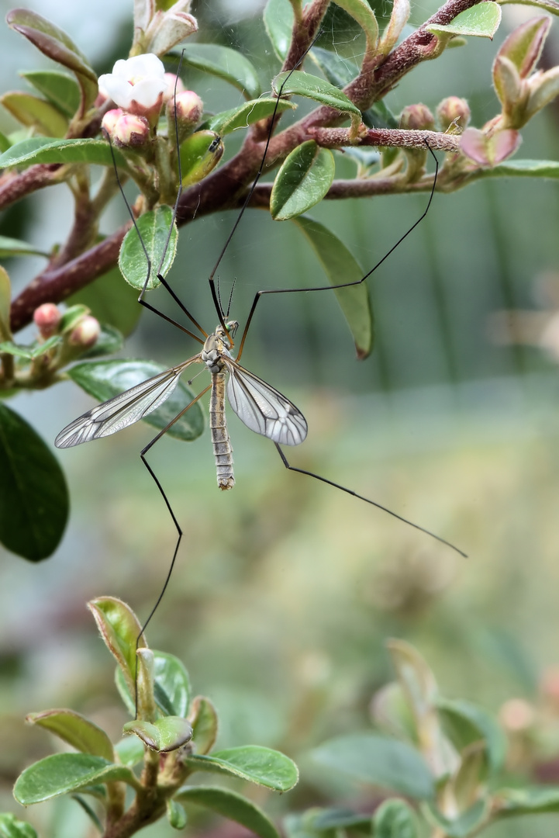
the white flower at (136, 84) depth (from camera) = 10.8 centimeters.
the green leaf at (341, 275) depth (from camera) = 12.4 centimeters.
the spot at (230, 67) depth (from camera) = 12.1 centimeters.
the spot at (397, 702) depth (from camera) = 14.7 centimeters.
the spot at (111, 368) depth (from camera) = 12.7 centimeters.
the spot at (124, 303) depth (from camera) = 14.9 centimeters.
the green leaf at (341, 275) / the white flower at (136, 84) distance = 2.9 centimeters.
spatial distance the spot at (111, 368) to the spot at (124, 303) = 2.4 centimeters.
